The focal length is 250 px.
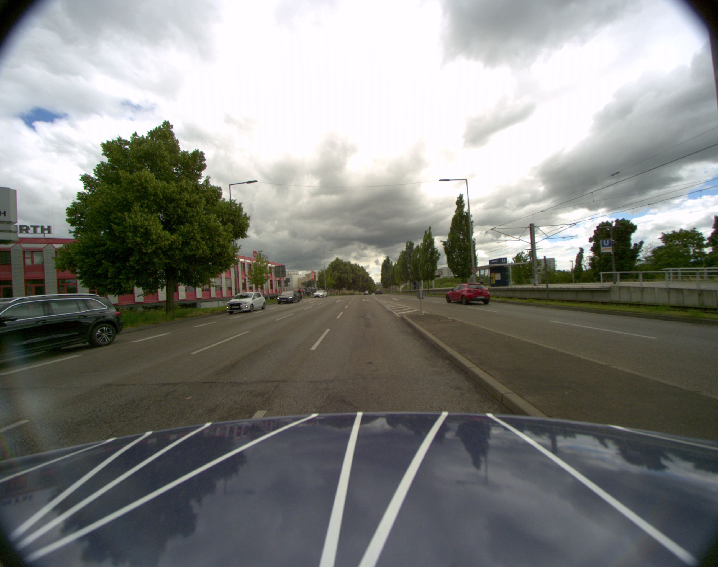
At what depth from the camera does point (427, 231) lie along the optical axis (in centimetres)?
3730

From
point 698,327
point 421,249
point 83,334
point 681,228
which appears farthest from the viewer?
point 681,228

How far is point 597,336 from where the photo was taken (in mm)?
7093

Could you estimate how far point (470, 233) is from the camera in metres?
25.5

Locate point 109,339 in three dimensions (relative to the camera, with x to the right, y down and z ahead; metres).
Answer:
(-8.03, 1.69, 8.07)

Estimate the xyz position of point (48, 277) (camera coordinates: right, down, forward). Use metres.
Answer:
(-30.95, -0.84, 25.06)

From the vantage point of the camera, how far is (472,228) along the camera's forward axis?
2338 cm

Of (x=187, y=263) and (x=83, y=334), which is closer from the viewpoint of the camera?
(x=83, y=334)

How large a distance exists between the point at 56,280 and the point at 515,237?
46371 millimetres

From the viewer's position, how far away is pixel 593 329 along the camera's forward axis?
8016 millimetres

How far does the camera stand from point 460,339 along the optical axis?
6725 millimetres

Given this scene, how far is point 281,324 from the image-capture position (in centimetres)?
1141

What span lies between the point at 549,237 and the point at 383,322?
80.1 feet

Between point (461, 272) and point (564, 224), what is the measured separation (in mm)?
11541

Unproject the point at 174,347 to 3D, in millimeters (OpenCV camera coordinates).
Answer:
(-5681, 1867, 7690)

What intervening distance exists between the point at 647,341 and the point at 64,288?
42.8m

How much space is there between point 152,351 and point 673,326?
52.4ft

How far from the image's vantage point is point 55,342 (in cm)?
662

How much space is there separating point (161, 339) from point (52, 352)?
2625 mm

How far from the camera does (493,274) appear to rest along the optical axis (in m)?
33.1

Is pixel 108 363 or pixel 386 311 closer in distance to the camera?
pixel 108 363

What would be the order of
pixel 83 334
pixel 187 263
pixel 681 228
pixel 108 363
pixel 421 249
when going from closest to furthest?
pixel 108 363 < pixel 83 334 < pixel 187 263 < pixel 421 249 < pixel 681 228

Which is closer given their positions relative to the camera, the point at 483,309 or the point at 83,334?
the point at 83,334
